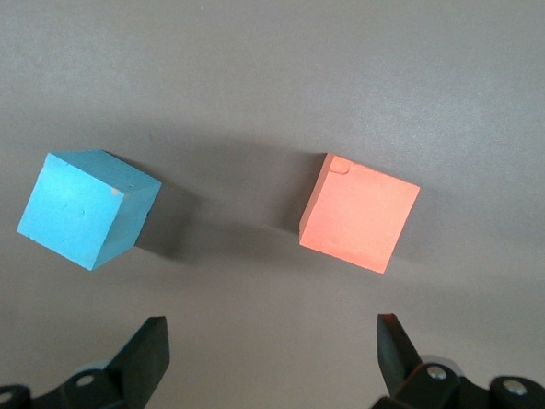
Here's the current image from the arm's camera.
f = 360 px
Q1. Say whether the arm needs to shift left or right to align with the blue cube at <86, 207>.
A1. Left.

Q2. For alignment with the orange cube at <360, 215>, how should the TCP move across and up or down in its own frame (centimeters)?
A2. Right: 5.2 cm, up: 3.6 cm.

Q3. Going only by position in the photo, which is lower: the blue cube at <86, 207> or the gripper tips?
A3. The gripper tips.

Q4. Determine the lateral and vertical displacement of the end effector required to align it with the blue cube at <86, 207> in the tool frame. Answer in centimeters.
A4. Left: 12.8 cm, up: 3.9 cm.

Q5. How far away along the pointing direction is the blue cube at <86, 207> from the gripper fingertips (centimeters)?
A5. 7.8 cm.

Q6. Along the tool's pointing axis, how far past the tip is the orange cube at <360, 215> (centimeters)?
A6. 6.7 cm.

